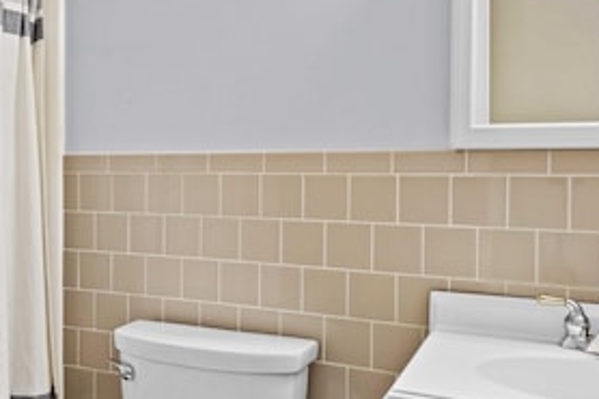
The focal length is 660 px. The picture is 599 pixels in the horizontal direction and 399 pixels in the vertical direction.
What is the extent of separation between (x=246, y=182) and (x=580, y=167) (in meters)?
0.73

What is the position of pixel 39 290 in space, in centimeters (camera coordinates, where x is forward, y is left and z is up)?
(169, 70, -24)

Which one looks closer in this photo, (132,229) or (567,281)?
(567,281)

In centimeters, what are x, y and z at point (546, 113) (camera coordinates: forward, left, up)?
(145, -49, 18)

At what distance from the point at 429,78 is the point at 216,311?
2.53 feet

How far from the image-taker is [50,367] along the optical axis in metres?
1.80

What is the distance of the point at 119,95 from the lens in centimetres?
179

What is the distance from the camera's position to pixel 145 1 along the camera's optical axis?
5.76 feet

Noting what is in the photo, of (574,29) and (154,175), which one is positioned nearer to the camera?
(574,29)

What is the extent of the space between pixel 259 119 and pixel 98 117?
19.6 inches

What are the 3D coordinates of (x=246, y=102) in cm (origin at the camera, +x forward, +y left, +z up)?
(167, 14, 25)

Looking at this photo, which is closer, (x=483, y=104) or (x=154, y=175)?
(x=483, y=104)

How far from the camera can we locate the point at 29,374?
5.56 feet

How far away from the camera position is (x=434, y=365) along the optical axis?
1.26 m

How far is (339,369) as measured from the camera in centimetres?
160

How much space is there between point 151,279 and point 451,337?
2.56ft

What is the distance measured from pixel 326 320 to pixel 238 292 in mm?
236

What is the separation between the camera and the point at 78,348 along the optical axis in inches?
72.7

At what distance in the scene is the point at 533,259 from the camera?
148 cm

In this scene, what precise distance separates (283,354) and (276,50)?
2.38ft

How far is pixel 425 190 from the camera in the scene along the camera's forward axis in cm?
154
